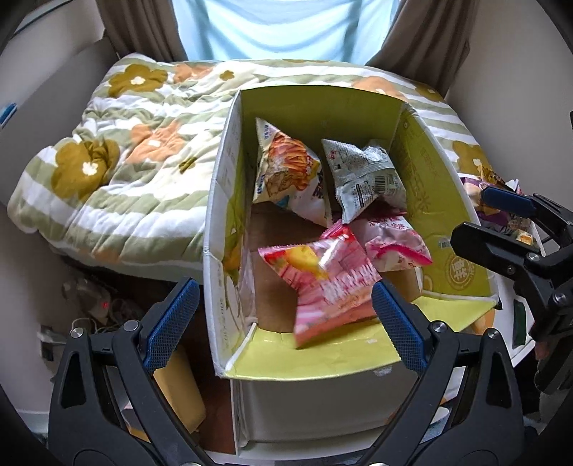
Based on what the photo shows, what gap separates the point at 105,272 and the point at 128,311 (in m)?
0.297

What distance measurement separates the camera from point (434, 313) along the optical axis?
18.7 cm

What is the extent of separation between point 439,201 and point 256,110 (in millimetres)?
269

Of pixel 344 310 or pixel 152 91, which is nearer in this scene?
pixel 344 310

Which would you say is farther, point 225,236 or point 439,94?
point 439,94

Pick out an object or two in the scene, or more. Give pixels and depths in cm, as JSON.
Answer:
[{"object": "orange-and-white snack packet", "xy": [283, 172], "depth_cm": 24.6}, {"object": "flowered quilt", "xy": [125, 161], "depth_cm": 58.3}, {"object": "grey packet", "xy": [368, 176], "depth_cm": 25.4}, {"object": "open cardboard box", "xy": [314, 108], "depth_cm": 27.6}]

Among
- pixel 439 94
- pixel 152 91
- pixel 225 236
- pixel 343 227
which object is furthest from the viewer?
pixel 439 94

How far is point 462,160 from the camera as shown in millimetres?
668

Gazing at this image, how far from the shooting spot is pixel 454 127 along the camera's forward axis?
773 mm

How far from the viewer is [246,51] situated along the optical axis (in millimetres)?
1020

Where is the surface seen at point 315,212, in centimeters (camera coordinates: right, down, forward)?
(3.7, -2.7, 27.9)

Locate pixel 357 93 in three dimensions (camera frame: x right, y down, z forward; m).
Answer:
(0.102, -0.198, 0.259)

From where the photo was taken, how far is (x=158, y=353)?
6.4cm

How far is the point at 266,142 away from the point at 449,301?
0.987 ft

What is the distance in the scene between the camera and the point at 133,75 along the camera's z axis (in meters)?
0.687

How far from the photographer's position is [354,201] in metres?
0.262

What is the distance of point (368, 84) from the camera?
84.7 cm

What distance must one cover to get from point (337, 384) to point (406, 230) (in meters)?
0.210
